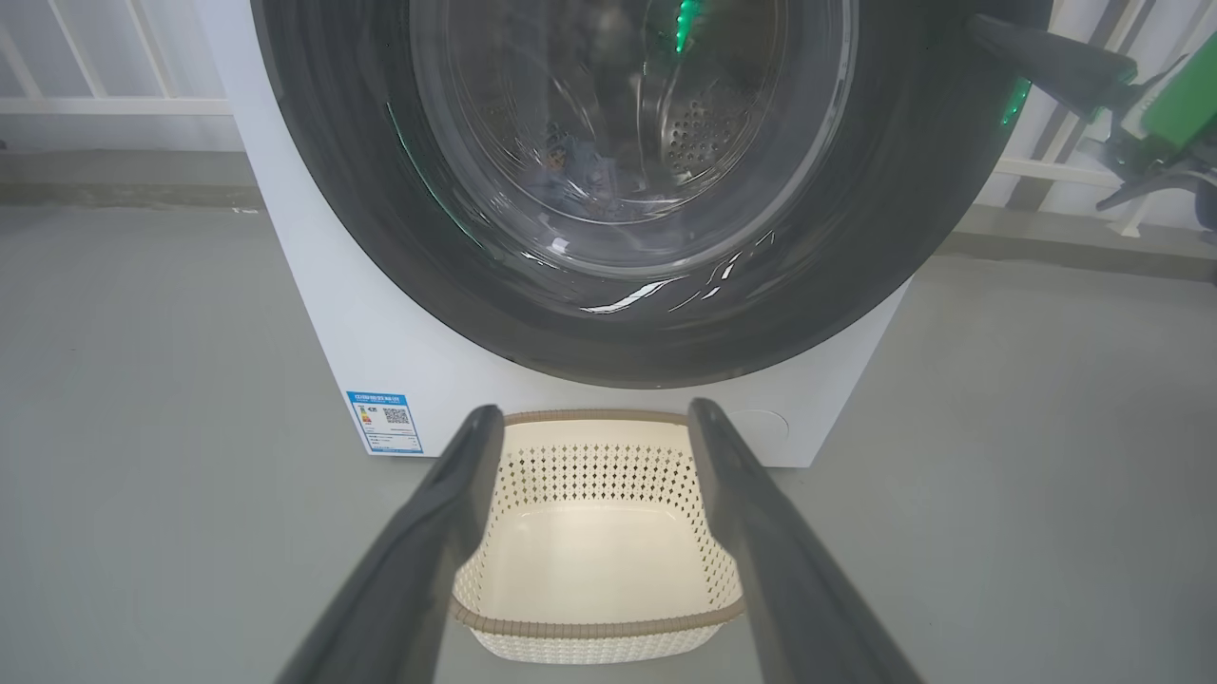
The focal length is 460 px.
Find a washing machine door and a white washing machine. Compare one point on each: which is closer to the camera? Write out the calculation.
Washing machine door: pixel (380, 218), depth ≈ 35.0 cm
White washing machine: pixel (314, 314), depth ≈ 44.0 cm
Compare the depths: 35.0 < 44.0
Answer: washing machine door
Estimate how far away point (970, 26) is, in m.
0.27
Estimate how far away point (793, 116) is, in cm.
34.9
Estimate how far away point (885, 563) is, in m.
0.51
